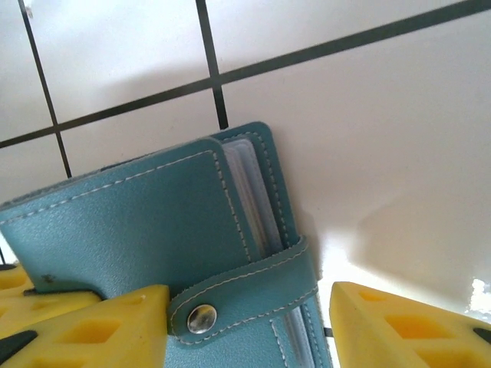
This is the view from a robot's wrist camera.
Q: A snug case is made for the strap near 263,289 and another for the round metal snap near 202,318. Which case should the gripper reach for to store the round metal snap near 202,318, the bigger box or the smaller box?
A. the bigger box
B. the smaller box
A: B.
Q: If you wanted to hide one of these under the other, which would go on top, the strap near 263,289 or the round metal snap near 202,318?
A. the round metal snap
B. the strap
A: B.
